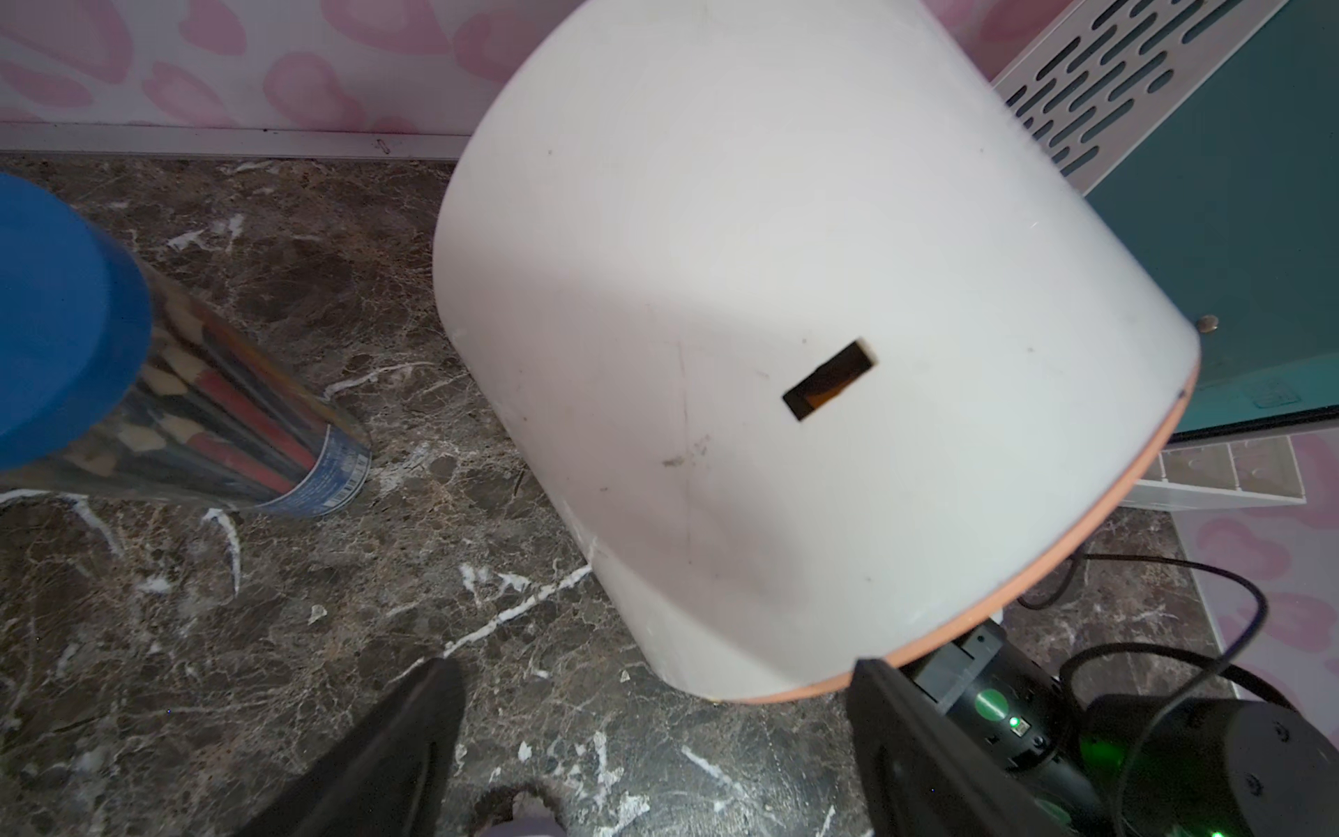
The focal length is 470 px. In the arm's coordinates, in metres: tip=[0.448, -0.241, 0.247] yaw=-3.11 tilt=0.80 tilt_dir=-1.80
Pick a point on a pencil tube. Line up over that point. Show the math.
Pencil tube: pixel (218, 436)
Spot straight below the gripper: (565, 605)
Offset right in the image ≈ -0.131 m
Offset up in the image ≈ 0.062 m
Image right, in the arm's axes = (cos(yaw), sin(yaw)) = (cos(-3.11), sin(-3.11)) = (-1.000, -0.032)
Image up, in the arm's axes = (-sin(yaw), cos(yaw)) = (0.032, -1.000)
Move = offset right × image right + offset up × image up = -0.131 × (-1.000, -0.032) + 0.062 × (0.032, -1.000) = (0.133, -0.058) m
Target = tip + move = (0.448, -0.241) + (0.133, -0.058) = (0.581, -0.299) m
Length of the move = √(0.133² + (-0.058)²) = 0.145 m
Lined up before moving (within 0.02 m)? 0.145 ≥ 0.02, so no
